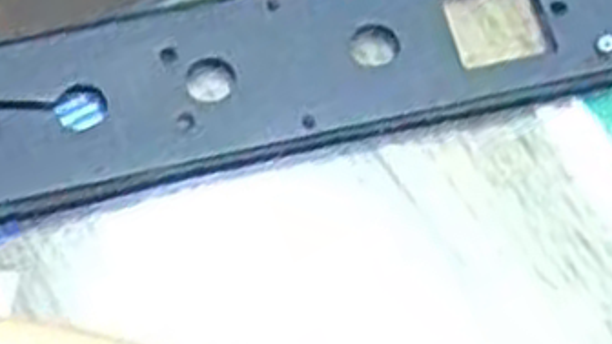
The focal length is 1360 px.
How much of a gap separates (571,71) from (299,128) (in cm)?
11.7

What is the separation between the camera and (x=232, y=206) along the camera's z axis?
0.527 meters

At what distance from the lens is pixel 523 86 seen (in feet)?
1.840

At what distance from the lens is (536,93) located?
1.837 feet

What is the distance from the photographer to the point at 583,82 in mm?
562

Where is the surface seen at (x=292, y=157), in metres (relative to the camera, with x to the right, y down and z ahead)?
(-0.005, -0.006, 0.536)

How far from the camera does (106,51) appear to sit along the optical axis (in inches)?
21.64

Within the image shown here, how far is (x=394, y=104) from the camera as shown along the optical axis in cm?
55.0

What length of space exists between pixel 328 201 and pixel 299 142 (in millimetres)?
26

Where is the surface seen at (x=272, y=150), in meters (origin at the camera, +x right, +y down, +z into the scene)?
(-0.013, -0.009, 0.535)

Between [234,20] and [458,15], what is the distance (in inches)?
3.74

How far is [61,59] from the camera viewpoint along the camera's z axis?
549 millimetres

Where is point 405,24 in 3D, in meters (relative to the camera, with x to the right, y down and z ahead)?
(0.041, -0.062, 0.570)

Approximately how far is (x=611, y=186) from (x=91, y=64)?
214mm

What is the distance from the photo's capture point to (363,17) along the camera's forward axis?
0.568 metres

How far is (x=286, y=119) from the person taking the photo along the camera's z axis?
540mm

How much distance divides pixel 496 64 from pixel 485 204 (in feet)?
0.207
